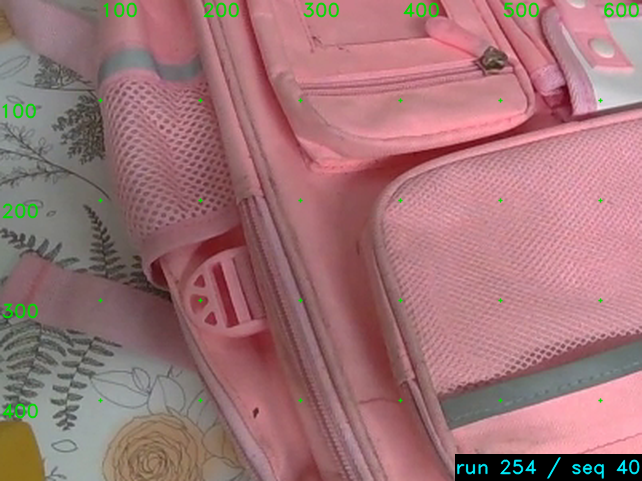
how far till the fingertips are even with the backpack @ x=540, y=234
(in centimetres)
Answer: 13.7 centimetres
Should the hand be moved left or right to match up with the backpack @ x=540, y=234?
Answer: right
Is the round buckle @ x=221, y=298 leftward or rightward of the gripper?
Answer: left
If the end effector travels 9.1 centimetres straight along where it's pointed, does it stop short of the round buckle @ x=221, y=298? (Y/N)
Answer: Y
